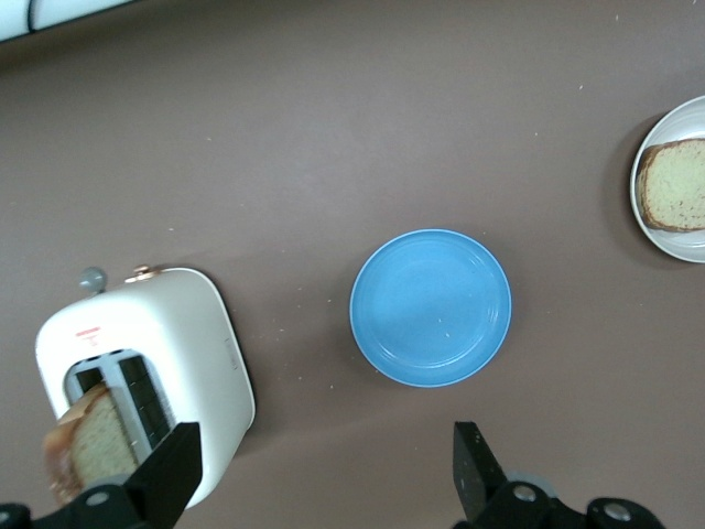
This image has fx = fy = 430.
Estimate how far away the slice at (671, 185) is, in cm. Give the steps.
Physical size ≈ 10.5 cm
Opposite edges: (671, 142), (671, 230)
Apparent size = 230 - 142 = 88 px
Depth = focal length * physical size / apparent size = 430 * 10.5 / 88 = 51.3 cm
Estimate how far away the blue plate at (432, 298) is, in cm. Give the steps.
Physical size ≈ 19.7 cm
Opposite edges: (350, 308), (510, 308)
Apparent size = 510 - 350 = 160 px
Depth = focal length * physical size / apparent size = 430 * 19.7 / 160 = 52.9 cm
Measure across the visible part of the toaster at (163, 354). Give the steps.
Physical size ≈ 17.5 cm
Opposite edges: (121, 417), (212, 283)
Apparent size = sqrt((212 - 121)^2 + (417 - 283)^2) = 162 px
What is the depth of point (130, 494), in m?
0.110
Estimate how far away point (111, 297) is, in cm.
38.7
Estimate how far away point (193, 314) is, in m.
0.444
